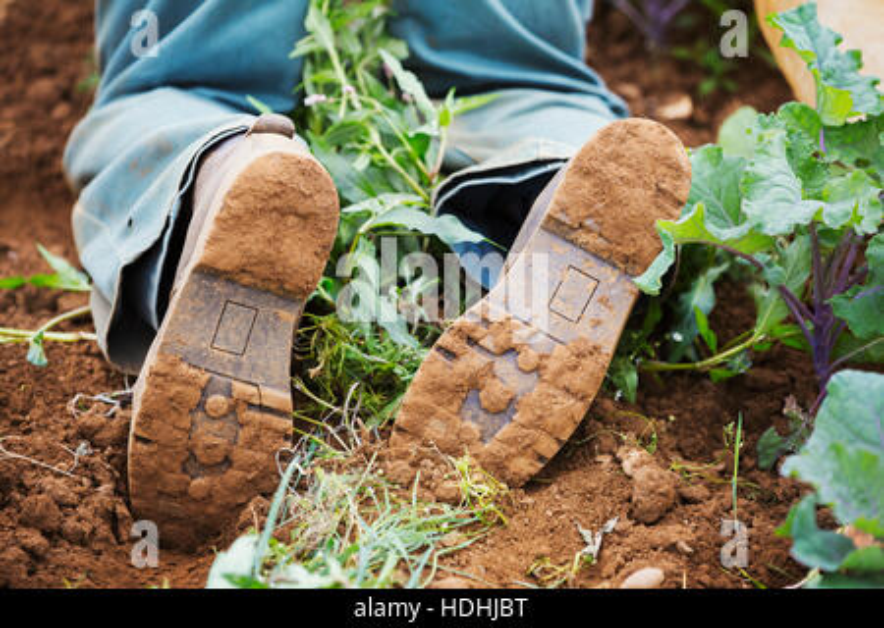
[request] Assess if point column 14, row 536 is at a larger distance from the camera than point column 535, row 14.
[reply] no
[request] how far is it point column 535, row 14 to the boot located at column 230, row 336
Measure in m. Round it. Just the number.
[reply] 0.46
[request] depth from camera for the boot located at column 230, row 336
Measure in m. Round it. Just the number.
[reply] 1.00
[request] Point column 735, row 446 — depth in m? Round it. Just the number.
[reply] 1.09
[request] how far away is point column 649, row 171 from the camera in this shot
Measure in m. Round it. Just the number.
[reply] 1.02
